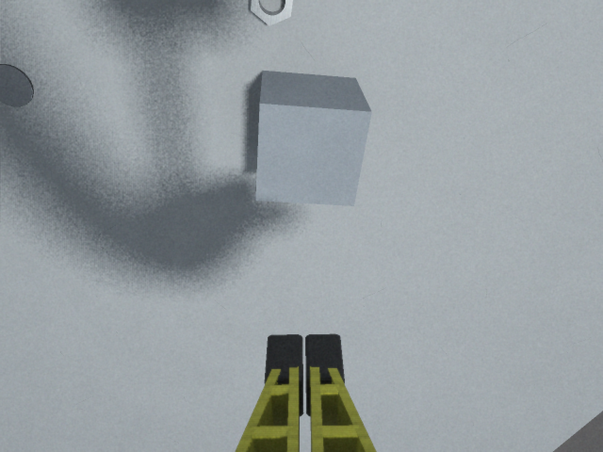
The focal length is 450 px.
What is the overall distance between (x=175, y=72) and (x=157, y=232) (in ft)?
0.35

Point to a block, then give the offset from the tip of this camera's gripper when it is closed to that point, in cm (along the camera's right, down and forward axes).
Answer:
(310, 138), offset (0.3, -7.8, 7.4)

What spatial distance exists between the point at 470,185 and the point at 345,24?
0.422 feet

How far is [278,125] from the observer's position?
20.3 cm

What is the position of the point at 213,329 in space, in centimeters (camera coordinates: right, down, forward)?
(-6.9, 8.1, 34.9)

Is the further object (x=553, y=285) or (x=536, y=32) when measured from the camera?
(x=553, y=285)

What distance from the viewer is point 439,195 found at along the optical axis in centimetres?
28.8

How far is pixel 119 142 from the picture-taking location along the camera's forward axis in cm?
25.7

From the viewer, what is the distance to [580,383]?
0.41 metres

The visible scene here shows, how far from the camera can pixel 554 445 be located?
0.48m

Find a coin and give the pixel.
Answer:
[14,87]

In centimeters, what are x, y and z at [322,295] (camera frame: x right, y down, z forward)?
(1.6, 5.2, 33.4)

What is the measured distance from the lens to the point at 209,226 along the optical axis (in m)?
0.29

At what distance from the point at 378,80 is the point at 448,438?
1.253 feet

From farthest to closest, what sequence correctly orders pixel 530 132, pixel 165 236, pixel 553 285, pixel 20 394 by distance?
pixel 20 394 > pixel 553 285 > pixel 165 236 > pixel 530 132

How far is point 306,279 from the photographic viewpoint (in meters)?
0.32

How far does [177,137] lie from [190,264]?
0.311 ft

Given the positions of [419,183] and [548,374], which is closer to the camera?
[419,183]

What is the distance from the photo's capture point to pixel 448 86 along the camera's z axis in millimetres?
247
